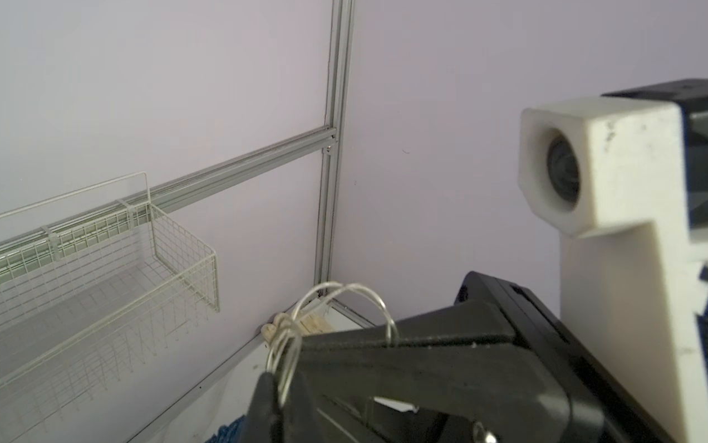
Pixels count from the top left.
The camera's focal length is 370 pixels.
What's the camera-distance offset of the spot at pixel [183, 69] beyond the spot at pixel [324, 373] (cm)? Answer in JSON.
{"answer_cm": 33.0}
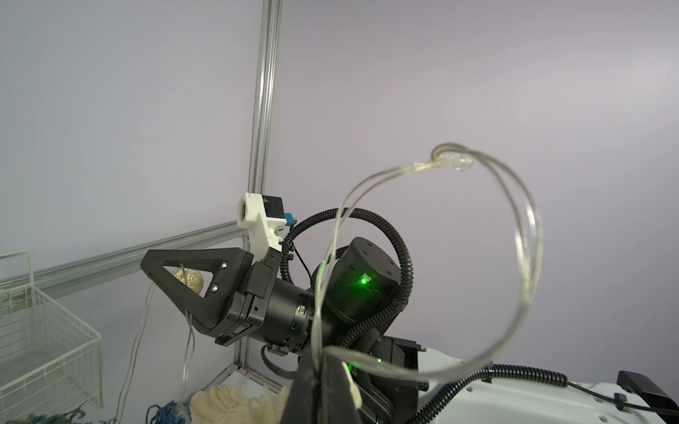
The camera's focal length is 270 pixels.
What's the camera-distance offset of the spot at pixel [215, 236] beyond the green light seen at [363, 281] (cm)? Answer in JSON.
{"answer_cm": 35.9}
